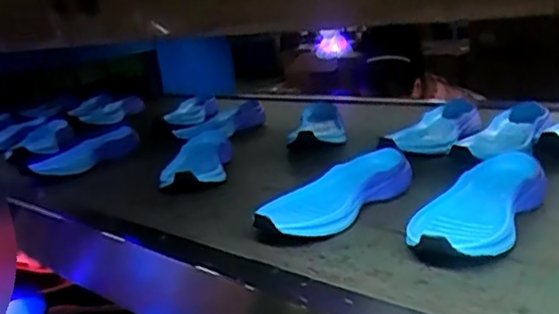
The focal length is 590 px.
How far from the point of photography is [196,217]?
2.468 feet

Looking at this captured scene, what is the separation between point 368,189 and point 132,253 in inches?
11.23

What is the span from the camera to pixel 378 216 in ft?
2.266

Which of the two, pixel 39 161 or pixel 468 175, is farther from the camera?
pixel 39 161

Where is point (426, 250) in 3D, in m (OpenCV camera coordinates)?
(0.129, 0.082, 0.515)

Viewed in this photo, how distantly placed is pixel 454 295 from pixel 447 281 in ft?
0.082

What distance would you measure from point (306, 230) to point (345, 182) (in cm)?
12.5

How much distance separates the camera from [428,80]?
1.804 metres

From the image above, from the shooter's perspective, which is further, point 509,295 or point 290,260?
point 290,260

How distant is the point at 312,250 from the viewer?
23.51 inches

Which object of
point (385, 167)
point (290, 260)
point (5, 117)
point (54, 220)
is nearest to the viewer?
point (290, 260)

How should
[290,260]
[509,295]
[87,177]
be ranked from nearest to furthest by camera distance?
[509,295], [290,260], [87,177]

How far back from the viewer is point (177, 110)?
4.749 feet

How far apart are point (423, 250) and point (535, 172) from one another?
7.81 inches

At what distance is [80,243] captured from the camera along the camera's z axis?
80.9 cm

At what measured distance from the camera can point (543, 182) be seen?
2.102 ft

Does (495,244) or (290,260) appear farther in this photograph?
(290,260)

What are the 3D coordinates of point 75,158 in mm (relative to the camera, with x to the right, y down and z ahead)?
(-403, 2, 1166)

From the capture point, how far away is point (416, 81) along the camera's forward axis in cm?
173.1

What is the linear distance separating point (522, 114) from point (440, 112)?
13.3 centimetres

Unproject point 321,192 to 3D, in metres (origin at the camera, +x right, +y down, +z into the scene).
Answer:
(0.051, 0.042, 0.711)

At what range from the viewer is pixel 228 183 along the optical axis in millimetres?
863

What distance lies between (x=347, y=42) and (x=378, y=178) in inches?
40.36
